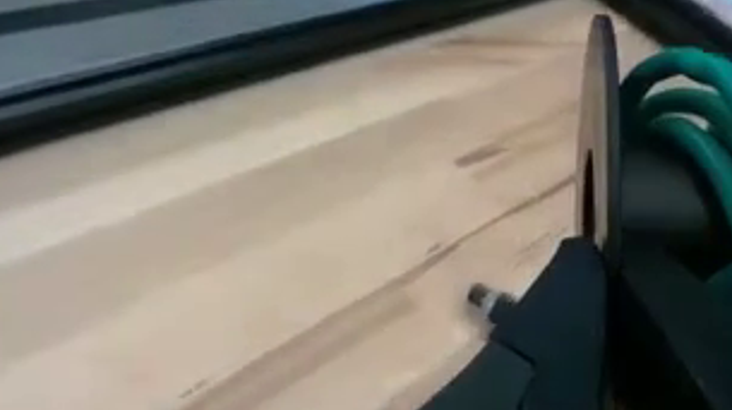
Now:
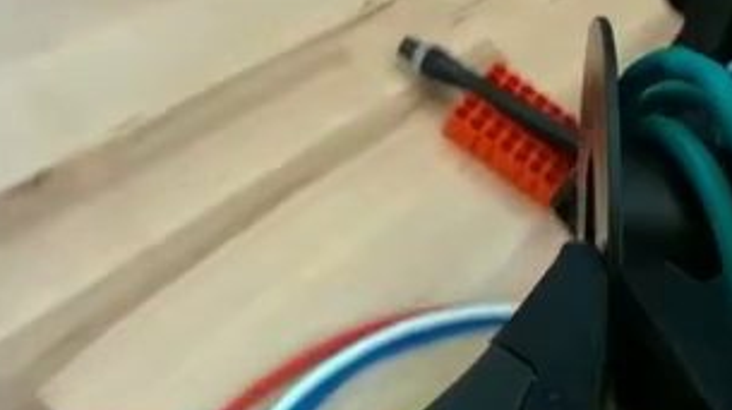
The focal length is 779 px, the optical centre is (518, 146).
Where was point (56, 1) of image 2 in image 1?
[136, 259]
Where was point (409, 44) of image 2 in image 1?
[478, 291]
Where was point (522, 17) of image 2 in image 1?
hidden
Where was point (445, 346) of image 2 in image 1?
out of view
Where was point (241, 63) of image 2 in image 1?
[310, 317]
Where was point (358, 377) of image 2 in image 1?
out of view
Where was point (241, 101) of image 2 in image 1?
[308, 360]
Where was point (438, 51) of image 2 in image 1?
[506, 298]
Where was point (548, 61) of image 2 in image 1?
hidden
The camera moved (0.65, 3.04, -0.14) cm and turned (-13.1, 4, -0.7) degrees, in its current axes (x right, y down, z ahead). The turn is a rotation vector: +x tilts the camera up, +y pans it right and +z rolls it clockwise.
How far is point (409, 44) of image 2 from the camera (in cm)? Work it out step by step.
Match in image 1: (478, 291)
Lens distortion: small
Without the rotation = (478, 291) rotated by (13.1, -4, 0.7) degrees = (423, 111)
Parallax in y = 111 - 44 = 67 px
Pixels from centre = 111 - 146 = -35 px
Depth = (focal length × move down - pixels from centre × move ahead) / parallax = (779 × 3.04 - (-35) × (-0.14)) / 67 = (2368.16 - 4.9) / 67 = 2363.26 / 67 = 35.3 cm
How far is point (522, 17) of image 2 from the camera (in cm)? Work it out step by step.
Match in image 1: hidden, so can't triangulate
Estimated depth ≈ 42.0 cm
